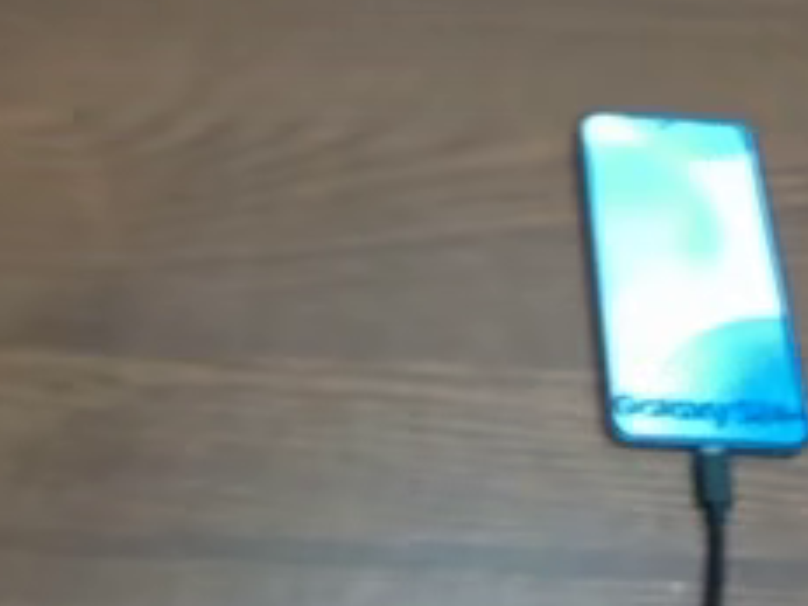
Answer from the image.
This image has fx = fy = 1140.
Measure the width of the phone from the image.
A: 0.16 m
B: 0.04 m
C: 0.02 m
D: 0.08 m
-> D
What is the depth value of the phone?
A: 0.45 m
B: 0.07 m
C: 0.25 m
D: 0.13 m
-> A
